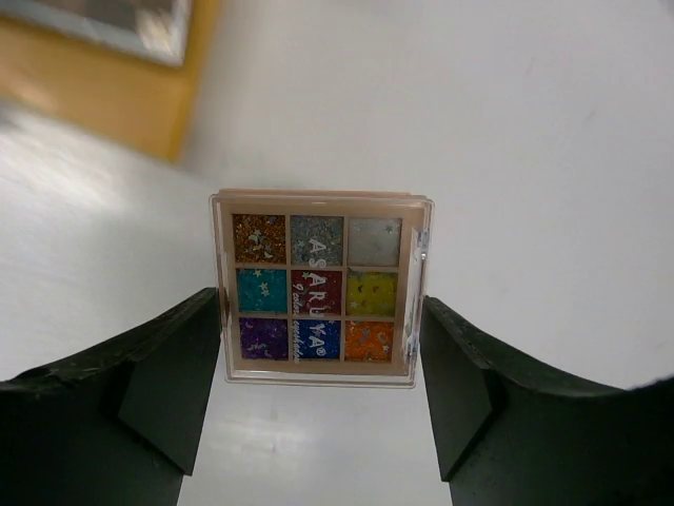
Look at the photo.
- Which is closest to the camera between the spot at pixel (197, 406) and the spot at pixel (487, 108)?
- That would be the spot at pixel (197, 406).
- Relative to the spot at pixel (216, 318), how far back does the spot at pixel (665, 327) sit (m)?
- Roughly 0.317 meters.
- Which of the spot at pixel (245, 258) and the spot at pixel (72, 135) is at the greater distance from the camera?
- The spot at pixel (72, 135), it's more distant.
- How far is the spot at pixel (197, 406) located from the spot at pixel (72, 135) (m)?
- Somewhere around 0.167 meters.
